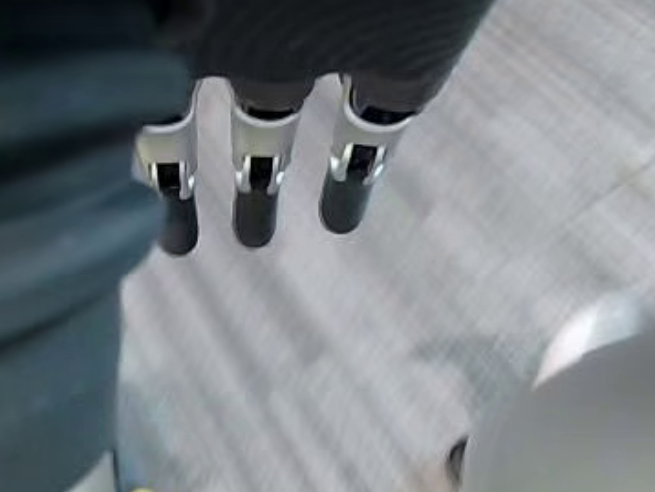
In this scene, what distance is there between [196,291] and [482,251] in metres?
0.34

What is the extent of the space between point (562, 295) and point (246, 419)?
354mm

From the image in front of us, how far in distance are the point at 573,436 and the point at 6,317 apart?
0.18m

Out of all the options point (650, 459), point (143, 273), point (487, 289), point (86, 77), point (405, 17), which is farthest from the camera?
point (143, 273)

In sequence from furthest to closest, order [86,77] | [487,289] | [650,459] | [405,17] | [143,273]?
[143,273] → [487,289] → [650,459] → [405,17] → [86,77]

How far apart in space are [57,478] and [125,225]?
0.03 metres

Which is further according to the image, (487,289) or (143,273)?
(143,273)

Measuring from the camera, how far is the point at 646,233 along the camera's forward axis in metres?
0.58

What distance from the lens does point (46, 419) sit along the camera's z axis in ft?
0.18

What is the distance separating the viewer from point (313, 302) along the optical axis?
652 millimetres

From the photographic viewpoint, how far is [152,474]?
630 mm

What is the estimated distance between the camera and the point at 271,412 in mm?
619

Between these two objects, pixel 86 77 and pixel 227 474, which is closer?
pixel 86 77

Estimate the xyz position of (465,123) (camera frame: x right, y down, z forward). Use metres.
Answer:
(0.153, -0.139, 0.676)

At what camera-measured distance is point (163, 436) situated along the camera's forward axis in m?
0.64

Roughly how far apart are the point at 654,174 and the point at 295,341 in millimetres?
393

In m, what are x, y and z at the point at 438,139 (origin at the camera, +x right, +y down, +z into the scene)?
(0.124, -0.122, 0.680)

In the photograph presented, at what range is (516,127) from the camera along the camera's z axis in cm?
65.9

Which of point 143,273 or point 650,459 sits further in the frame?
point 143,273

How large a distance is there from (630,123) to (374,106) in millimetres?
589

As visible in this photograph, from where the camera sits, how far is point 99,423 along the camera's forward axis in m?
0.06

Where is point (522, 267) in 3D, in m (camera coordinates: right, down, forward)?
(0.193, 0.024, 0.603)

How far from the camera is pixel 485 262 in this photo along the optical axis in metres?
0.61
